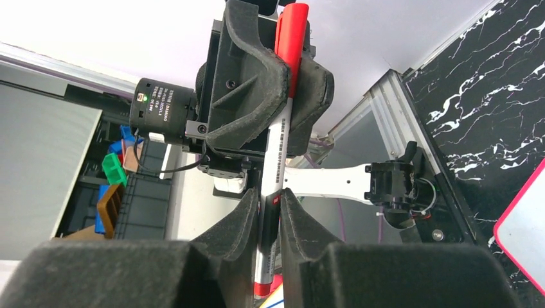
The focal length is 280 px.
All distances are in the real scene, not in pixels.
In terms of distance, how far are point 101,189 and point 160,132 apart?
2.23 m

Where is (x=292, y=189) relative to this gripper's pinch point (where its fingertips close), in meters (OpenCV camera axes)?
(0.044, 0.042, 0.362)

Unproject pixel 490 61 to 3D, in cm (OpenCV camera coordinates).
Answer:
(37.9, -16.5, 47.9)

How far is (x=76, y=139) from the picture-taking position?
2448 mm

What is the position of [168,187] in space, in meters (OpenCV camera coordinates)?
(-0.860, 0.248, 2.280)

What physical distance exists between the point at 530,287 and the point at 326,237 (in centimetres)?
46.7

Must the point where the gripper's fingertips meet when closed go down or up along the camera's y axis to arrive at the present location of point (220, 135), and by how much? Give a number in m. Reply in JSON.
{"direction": "up", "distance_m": 0.029}

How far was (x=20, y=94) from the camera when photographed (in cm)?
242.0

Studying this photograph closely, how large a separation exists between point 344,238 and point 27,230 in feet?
7.67

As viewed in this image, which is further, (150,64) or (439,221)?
(150,64)

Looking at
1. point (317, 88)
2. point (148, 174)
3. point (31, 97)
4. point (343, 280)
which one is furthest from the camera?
point (31, 97)

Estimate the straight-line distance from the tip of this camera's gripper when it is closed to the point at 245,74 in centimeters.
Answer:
7.0

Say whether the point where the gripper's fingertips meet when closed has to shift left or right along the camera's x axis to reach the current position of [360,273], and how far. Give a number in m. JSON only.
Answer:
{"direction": "right", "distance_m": 0.018}

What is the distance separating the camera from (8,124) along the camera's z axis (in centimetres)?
225.5

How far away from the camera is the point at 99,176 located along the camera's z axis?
7.876ft

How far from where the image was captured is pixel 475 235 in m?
0.44

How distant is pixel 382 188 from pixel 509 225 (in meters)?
0.17

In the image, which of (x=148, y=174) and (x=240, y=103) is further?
(x=148, y=174)

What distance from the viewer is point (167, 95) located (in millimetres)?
244

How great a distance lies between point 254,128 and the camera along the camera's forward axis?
13.1 centimetres

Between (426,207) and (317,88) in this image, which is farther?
(426,207)

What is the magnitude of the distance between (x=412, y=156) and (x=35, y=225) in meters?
2.53

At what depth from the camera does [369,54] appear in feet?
2.08

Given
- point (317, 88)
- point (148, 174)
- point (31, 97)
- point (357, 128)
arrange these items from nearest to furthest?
point (317, 88), point (357, 128), point (148, 174), point (31, 97)

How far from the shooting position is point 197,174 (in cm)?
248.0

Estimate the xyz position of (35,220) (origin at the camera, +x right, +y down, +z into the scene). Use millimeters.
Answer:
(-1739, 467, 2017)
